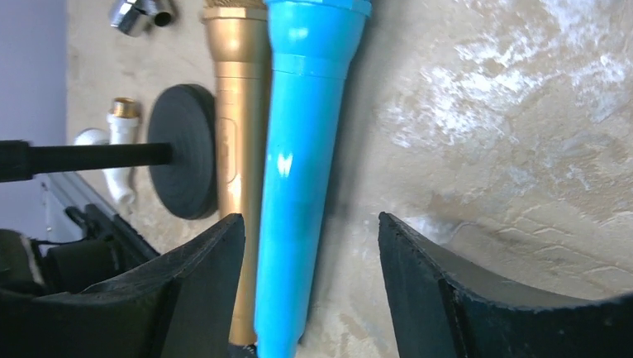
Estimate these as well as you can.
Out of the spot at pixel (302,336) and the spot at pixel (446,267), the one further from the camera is the spot at pixel (302,336).
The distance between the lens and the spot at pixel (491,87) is 5.7 inches.
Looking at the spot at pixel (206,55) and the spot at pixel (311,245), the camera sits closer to the spot at pixel (311,245).
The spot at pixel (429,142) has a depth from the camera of 6.4 inches.
